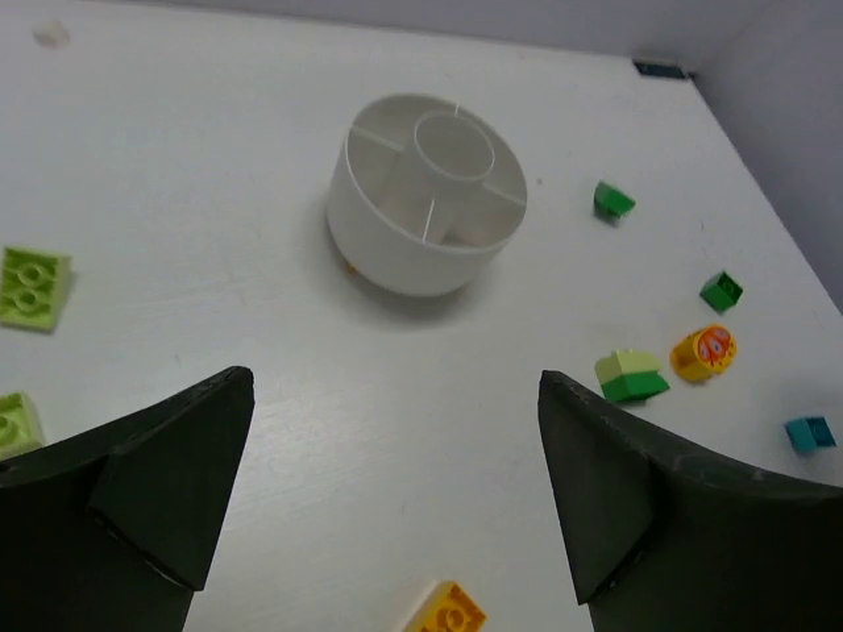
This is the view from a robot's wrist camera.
[request] Which vertical edge of the picture, left or right, is furthest from the small green block at pixel (36, 277)?
[reply] right
[request] Suppose a fan blew on the small green block at pixel (36, 277) from the side that faces the centre of the picture. Which way would it get pushed, right or left?
[reply] left
